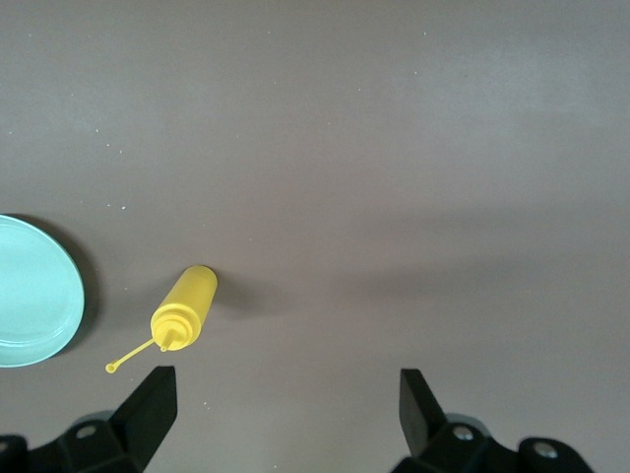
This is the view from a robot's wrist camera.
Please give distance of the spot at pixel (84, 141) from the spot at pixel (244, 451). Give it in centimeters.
Approx. 48.4 cm.
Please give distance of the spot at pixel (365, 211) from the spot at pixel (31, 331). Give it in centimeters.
Approx. 46.6 cm.
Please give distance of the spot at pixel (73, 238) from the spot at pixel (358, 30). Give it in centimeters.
Approx. 43.9 cm.
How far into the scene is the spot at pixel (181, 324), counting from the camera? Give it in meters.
Approx. 0.358 m.
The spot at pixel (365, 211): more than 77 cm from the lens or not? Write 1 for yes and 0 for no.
0
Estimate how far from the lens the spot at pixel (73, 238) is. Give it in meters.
Approx. 0.480 m.
